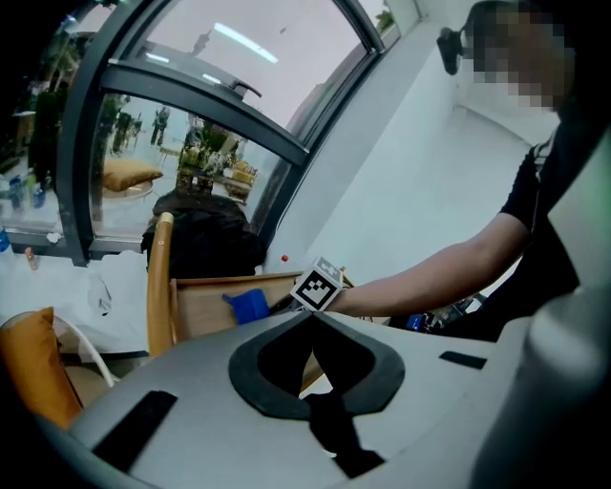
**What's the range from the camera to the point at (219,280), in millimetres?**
307

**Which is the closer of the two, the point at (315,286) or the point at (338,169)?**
point at (315,286)

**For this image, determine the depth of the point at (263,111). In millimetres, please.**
425

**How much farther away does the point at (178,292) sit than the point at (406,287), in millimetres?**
34

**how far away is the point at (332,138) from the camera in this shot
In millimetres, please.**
575

